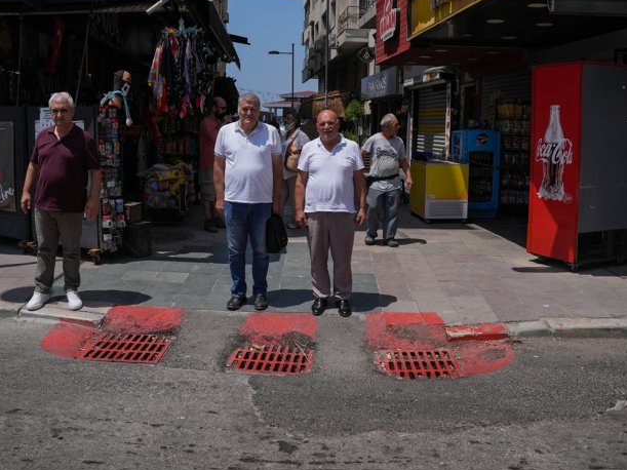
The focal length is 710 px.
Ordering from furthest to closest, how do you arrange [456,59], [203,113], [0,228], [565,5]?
[456,59] → [203,113] → [0,228] → [565,5]

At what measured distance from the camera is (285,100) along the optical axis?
56117 millimetres

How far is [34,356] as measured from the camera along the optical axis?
5.45 metres

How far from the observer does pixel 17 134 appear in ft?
27.4

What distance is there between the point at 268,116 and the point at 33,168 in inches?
891

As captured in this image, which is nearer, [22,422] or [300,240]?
[22,422]

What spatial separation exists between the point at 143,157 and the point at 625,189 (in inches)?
324

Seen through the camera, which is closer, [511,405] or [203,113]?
[511,405]

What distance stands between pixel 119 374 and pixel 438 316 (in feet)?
9.57

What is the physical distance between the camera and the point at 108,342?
5917 mm

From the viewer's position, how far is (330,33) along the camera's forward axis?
41206 millimetres

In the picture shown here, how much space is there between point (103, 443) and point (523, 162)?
10.7m

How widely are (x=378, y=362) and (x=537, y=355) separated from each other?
4.23 feet

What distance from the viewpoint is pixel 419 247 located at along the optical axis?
981 cm

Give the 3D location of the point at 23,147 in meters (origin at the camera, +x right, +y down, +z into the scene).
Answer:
(-3.45, -1.04, 8.36)

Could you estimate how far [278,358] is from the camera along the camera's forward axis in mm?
5661

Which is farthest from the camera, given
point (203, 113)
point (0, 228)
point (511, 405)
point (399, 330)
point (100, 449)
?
point (203, 113)

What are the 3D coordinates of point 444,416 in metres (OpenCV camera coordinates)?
(0.82, 1.13, 4.48)

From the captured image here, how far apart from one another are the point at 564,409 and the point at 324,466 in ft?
5.74

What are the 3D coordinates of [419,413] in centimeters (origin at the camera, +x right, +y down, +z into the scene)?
(67, 113, 453)

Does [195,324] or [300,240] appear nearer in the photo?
[195,324]

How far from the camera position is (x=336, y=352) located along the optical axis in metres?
5.79

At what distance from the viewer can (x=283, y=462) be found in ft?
12.3
